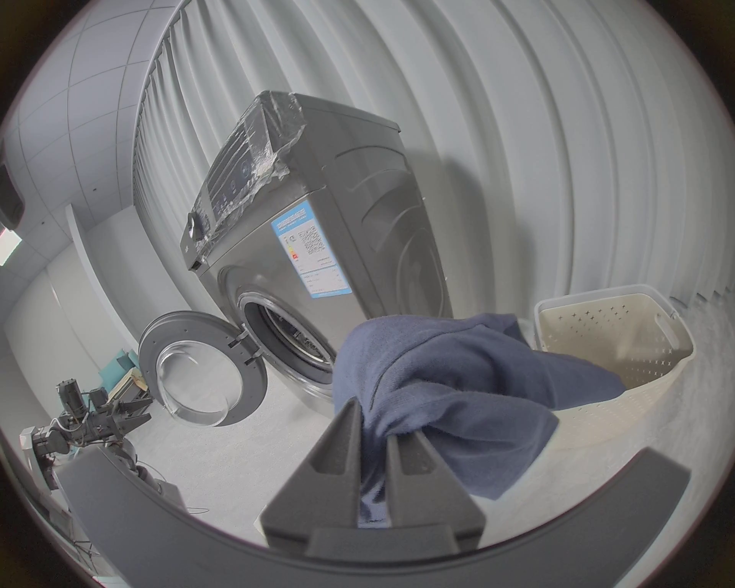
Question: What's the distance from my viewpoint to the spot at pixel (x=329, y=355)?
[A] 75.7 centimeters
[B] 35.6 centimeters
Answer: B

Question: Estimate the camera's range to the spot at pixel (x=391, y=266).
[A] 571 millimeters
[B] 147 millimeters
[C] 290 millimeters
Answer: C

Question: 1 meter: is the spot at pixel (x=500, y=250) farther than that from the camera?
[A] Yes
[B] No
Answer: B

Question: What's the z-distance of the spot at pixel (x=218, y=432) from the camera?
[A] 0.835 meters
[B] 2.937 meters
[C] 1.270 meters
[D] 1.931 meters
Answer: A

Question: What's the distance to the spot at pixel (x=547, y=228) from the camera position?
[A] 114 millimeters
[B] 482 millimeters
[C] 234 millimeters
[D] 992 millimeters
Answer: B

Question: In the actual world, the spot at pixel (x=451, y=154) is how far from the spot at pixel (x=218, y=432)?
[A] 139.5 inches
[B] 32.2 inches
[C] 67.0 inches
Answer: C

